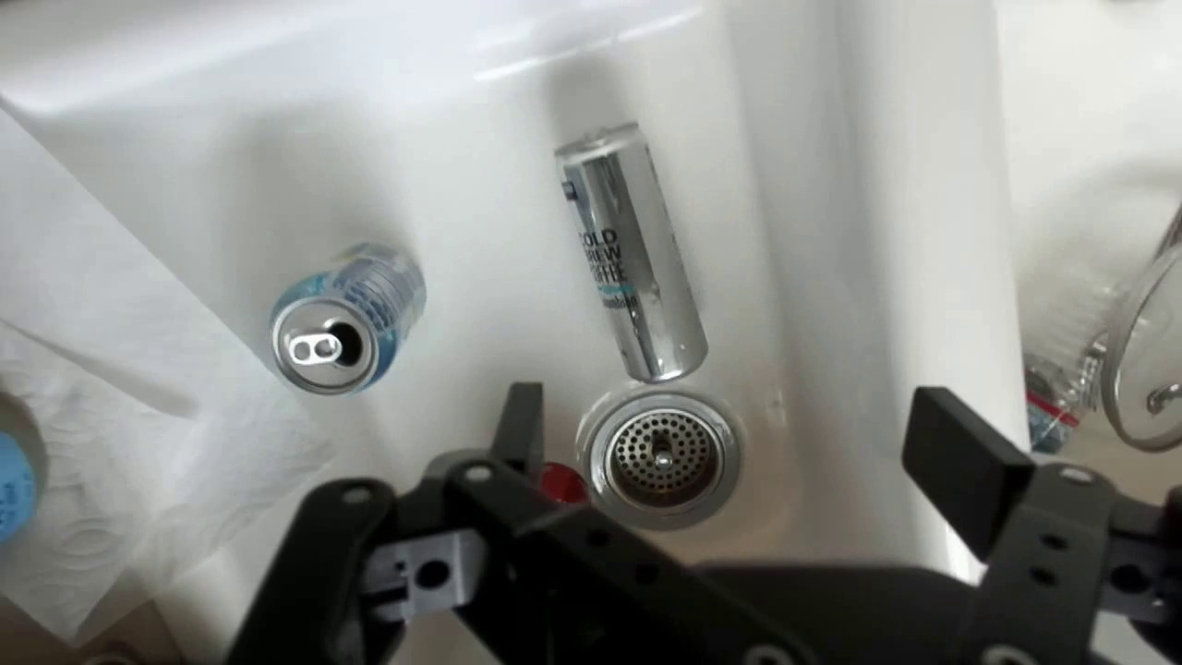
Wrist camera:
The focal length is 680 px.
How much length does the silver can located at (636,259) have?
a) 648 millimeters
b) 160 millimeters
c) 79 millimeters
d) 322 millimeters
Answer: b
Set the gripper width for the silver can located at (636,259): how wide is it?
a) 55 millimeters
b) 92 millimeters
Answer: a
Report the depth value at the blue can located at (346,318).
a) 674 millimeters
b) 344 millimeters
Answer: b
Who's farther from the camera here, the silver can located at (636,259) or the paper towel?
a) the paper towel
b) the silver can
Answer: b
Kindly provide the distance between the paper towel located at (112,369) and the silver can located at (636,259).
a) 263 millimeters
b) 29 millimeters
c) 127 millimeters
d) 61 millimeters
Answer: a
